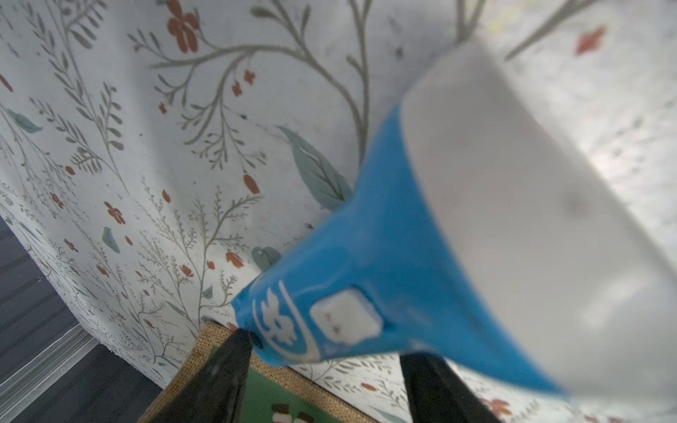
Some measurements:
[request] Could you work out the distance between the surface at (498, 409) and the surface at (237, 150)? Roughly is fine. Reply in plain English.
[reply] The surface at (498, 409) and the surface at (237, 150) are 148 mm apart.
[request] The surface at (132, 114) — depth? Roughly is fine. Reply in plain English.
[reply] The distance from the camera to the surface at (132, 114) is 99 mm.
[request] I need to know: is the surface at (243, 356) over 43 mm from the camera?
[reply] yes
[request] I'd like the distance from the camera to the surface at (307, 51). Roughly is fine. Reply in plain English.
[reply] The depth at the surface at (307, 51) is 62 mm.
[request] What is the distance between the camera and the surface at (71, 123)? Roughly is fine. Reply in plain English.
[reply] From the lens, the surface at (71, 123) is about 121 mm away.
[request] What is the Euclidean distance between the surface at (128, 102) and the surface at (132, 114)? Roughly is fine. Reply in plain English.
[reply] The distance of the surface at (128, 102) from the surface at (132, 114) is about 4 mm.
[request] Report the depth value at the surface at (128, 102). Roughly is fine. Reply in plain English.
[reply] Looking through the camera, the surface at (128, 102) is about 97 mm away.
